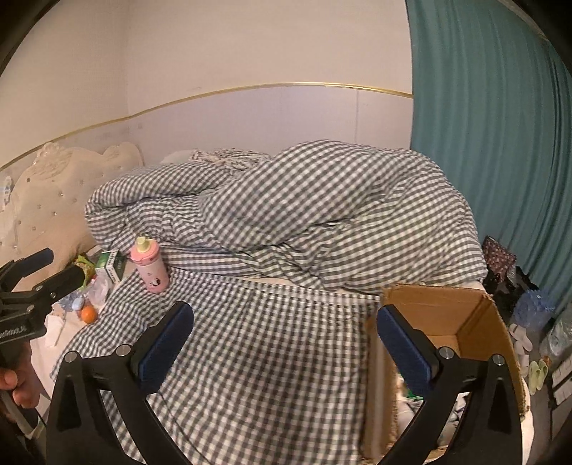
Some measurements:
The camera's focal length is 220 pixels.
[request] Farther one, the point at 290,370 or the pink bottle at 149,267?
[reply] My answer is the pink bottle at 149,267.
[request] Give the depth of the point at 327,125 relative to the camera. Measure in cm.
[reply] Roughly 111.7 cm.
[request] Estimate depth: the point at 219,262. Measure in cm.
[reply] Roughly 57.9 cm.
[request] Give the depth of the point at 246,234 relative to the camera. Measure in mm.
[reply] Maybe 529 mm.
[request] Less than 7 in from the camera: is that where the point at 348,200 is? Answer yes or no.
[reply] no
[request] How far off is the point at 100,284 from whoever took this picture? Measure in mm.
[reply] The camera is 493 mm from the point at 100,284.
